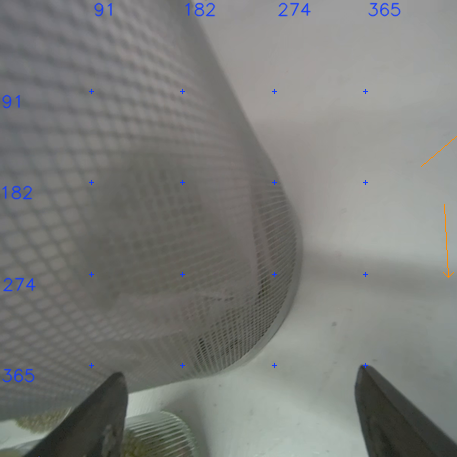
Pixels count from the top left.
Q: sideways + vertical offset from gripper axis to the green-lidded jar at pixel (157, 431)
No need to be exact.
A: Left 54 mm; down 121 mm.
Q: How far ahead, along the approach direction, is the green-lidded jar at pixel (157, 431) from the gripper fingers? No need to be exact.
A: 50 mm.
